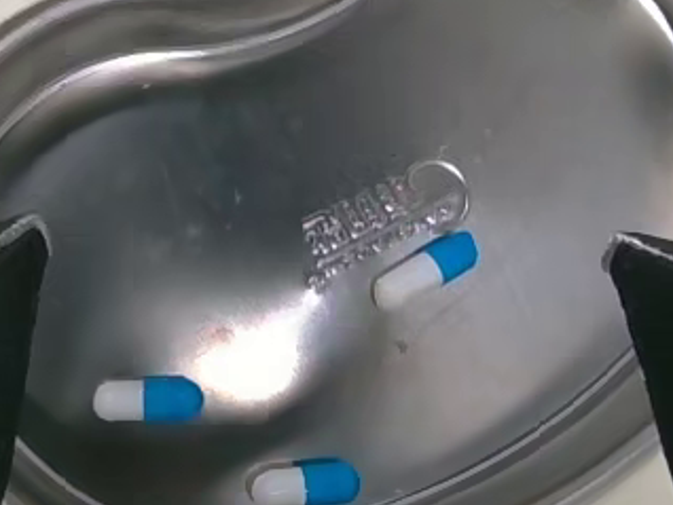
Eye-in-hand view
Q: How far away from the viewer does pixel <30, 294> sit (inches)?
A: about 3.7 in
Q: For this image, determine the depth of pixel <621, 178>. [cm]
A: about 18.2 cm
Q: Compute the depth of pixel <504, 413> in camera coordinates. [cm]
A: about 16.2 cm
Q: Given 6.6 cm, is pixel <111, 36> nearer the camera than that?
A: no
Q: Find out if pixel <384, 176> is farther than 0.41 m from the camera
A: no
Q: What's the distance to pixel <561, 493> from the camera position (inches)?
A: about 5.8 in
